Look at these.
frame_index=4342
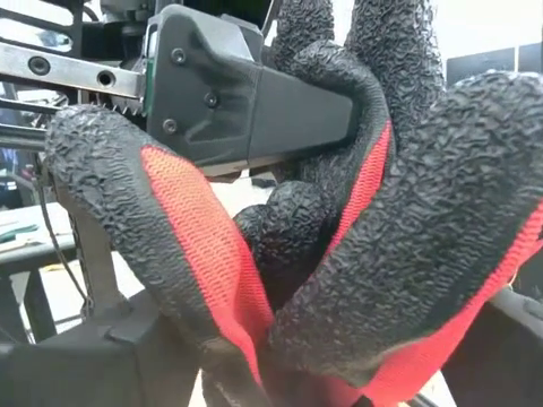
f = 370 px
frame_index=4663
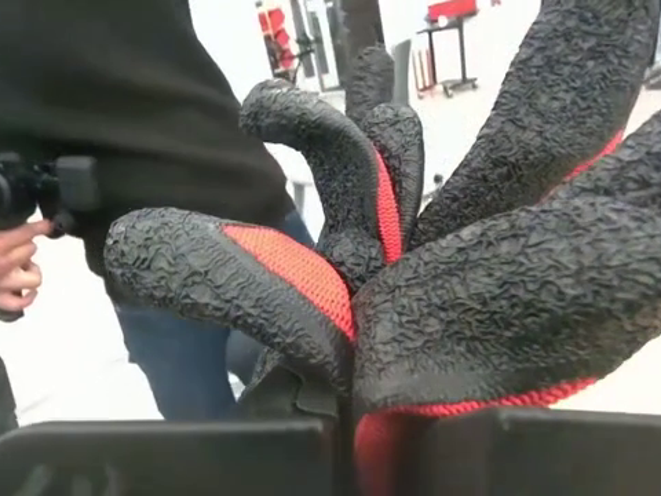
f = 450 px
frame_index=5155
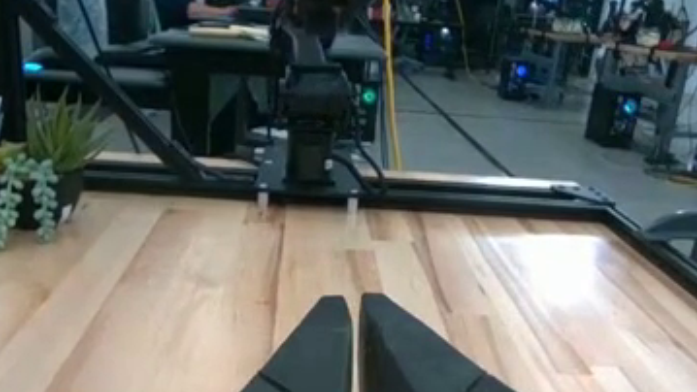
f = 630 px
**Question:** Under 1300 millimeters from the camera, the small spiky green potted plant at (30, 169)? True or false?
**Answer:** True

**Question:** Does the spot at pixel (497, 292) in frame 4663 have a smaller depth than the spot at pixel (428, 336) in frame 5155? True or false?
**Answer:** True

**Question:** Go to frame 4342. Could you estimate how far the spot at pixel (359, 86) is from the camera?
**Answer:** 98 millimeters

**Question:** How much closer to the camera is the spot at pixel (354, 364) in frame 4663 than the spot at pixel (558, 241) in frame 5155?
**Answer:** 646 millimeters

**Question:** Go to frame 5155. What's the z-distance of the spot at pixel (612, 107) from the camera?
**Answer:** 5358 millimeters

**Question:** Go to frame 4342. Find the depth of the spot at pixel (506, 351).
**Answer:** 66 millimeters

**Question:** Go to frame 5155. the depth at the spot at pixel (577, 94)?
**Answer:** 6447 millimeters

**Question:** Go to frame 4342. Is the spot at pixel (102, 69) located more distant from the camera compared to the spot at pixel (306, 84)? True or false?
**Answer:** True

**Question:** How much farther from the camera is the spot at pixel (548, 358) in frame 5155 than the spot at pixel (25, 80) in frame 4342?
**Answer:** 352 millimeters

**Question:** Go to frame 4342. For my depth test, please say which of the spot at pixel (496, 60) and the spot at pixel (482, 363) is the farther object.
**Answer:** The spot at pixel (496, 60)

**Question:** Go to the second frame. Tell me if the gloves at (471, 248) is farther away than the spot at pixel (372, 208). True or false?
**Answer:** False

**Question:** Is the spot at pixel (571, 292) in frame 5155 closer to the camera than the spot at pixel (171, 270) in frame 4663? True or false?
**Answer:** False

